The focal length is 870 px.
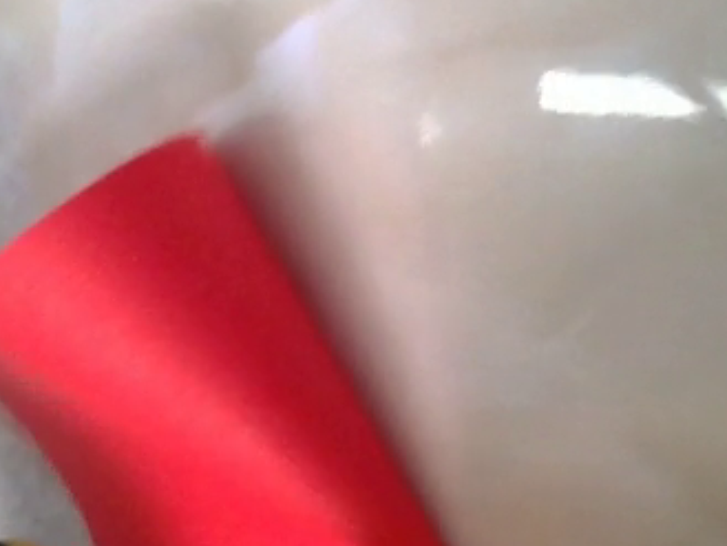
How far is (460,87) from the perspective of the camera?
0.226 feet

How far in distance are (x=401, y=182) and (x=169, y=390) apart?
39mm

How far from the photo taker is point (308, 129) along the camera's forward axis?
83 millimetres

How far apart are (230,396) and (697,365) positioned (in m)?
0.049

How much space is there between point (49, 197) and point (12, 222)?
0.66 inches

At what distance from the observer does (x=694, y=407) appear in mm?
61

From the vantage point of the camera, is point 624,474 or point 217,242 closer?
point 624,474

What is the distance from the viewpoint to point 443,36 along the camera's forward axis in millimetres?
69

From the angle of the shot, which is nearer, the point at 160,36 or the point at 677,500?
the point at 677,500

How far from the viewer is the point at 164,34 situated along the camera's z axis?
9.7cm

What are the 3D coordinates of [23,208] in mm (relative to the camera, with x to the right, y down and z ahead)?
(-53, -10, 137)

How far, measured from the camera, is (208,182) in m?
0.093

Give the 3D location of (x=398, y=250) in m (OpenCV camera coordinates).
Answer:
(0.003, -0.002, 0.078)

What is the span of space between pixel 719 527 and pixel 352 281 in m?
0.039

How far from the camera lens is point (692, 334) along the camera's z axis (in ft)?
0.195

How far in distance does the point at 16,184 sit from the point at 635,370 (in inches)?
4.13

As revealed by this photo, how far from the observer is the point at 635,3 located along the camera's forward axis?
0.186 ft

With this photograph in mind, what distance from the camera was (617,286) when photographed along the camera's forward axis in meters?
0.063

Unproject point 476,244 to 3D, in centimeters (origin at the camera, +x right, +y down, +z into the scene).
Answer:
(0.9, -0.2, 7.2)

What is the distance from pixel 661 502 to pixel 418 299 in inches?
1.05
